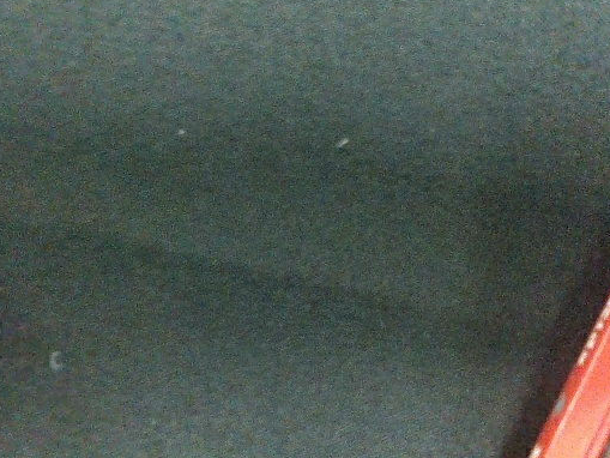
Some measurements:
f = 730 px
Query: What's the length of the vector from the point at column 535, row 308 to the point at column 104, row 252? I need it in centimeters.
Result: Looks like 7.2 centimeters.
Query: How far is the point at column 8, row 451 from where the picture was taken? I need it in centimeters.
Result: It's about 12.5 centimeters away.
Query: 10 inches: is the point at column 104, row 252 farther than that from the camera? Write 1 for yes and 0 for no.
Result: 0
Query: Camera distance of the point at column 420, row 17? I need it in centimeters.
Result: About 12.0 centimeters from the camera.
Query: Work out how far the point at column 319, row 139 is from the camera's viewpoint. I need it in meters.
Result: The camera is 0.121 meters from the point at column 319, row 139.
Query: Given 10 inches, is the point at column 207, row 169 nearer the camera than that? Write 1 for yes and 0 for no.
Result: 1
